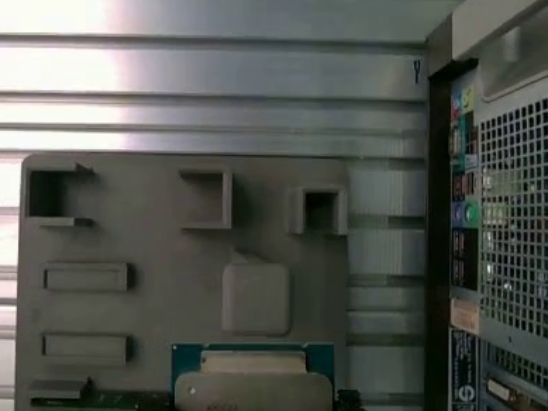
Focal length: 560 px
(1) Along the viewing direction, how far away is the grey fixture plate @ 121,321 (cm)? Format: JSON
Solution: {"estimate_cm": 36.1}
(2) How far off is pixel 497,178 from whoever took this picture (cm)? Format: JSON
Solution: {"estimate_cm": 31.4}
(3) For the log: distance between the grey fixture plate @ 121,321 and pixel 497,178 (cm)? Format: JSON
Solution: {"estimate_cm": 24.3}
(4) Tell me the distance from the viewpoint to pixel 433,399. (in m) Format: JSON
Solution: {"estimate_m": 0.378}
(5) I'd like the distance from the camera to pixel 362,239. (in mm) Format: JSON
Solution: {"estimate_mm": 386}
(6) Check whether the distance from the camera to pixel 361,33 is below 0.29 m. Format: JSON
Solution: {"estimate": false}
